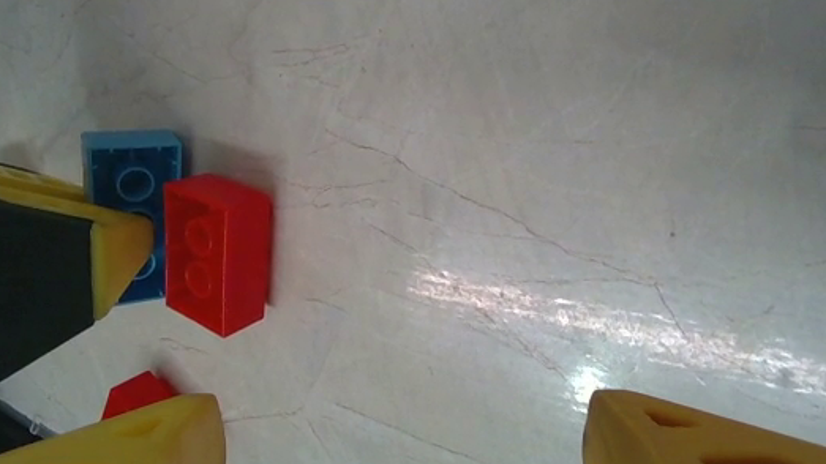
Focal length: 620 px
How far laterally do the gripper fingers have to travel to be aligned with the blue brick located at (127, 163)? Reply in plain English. Roughly 9.9 centimetres left for the blue brick located at (127, 163).
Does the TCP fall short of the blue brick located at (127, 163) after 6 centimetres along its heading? yep
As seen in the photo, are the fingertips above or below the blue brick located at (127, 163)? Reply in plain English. The fingertips appear below the blue brick located at (127, 163) in the photo.
